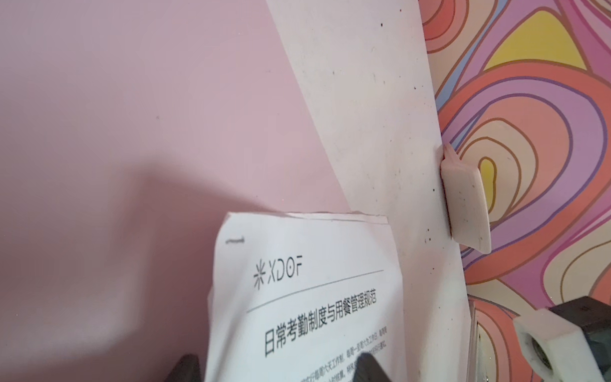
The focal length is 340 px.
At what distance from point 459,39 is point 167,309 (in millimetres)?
584

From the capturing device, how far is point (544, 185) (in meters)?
0.558

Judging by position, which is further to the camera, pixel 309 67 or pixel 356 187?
pixel 356 187

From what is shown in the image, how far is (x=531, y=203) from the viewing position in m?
0.576

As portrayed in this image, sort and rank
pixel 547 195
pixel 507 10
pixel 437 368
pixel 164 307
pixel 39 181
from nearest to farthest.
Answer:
pixel 39 181 → pixel 164 307 → pixel 437 368 → pixel 507 10 → pixel 547 195

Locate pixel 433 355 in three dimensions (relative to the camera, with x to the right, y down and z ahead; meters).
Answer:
(0.128, 0.156, 0.359)

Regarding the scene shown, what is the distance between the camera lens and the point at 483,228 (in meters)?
0.464

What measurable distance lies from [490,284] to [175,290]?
67.7 centimetres

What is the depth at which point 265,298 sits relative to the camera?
0.116 metres

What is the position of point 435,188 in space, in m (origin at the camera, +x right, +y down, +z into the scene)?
(0.165, -0.003, 0.455)

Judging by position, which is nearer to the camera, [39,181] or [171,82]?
[39,181]

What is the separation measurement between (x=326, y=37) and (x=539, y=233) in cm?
54.3

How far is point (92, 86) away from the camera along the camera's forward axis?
0.078 meters

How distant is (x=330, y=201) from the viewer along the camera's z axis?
188 millimetres

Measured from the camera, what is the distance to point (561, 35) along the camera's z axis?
1.613 feet

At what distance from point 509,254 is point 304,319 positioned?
59.2 cm

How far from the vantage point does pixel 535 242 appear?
1.943 ft

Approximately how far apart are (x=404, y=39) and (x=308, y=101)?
269 mm

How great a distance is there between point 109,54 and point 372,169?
199mm

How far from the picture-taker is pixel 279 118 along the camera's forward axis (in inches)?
5.98

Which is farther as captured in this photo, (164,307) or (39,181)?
(164,307)

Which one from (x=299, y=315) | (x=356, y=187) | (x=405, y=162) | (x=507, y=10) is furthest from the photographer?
(x=507, y=10)

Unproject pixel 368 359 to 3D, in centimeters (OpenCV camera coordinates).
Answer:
(1.6, 4.2, 9.1)
